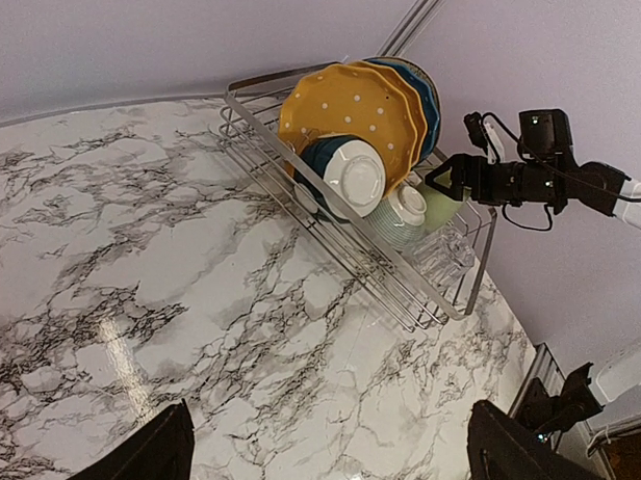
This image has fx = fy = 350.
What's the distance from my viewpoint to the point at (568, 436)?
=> 51.9 cm
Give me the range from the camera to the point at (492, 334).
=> 56.6 cm
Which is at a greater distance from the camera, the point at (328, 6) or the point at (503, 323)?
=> The point at (503, 323)
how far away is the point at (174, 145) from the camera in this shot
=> 44.1 cm
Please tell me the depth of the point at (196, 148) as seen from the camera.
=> 45.8 cm
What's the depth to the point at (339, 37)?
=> 60.8 cm
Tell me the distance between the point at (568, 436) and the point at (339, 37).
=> 93.4 cm
